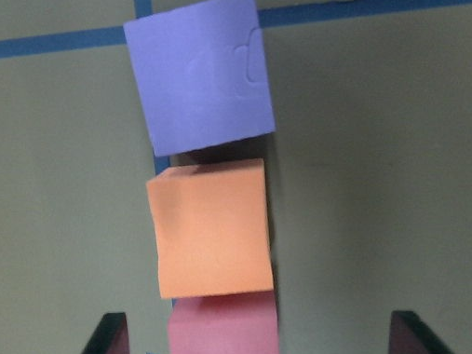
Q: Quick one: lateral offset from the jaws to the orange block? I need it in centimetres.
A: 2.2 cm left.
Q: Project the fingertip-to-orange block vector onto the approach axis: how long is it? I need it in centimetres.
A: 5.5 cm.
